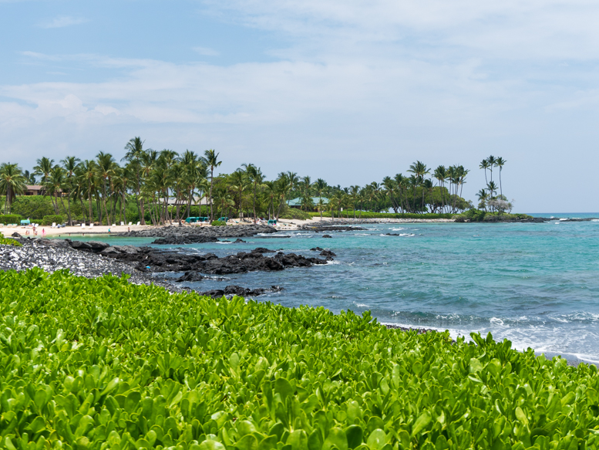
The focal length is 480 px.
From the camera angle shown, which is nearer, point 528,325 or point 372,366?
point 372,366

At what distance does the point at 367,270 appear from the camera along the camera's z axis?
2560cm

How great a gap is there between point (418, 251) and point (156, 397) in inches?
1408

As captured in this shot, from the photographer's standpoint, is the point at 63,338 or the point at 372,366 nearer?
the point at 372,366

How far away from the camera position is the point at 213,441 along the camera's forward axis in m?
2.03

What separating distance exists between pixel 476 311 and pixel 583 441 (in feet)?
42.1

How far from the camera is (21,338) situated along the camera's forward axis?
12.9ft

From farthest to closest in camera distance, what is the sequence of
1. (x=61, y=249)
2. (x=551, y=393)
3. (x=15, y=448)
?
(x=61, y=249), (x=551, y=393), (x=15, y=448)

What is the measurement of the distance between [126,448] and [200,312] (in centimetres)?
309

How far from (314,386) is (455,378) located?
3.29ft

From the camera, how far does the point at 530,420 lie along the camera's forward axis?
2.45 meters

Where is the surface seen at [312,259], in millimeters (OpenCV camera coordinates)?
(848, 2138, 29662)

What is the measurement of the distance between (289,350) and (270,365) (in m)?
0.40

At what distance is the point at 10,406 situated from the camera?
8.34ft

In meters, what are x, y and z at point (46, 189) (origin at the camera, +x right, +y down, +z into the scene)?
(-41.83, -5.94, 83.14)

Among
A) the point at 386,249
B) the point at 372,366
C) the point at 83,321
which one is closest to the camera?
the point at 372,366

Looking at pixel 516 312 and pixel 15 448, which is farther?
pixel 516 312

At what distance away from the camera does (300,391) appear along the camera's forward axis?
2.61 m

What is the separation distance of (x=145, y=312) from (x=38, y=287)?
254 centimetres

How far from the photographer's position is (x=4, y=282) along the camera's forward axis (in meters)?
7.33

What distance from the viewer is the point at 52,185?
79.9 metres

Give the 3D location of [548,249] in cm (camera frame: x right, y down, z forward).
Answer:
(1957, 196, 3645)

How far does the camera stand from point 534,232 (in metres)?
66.8
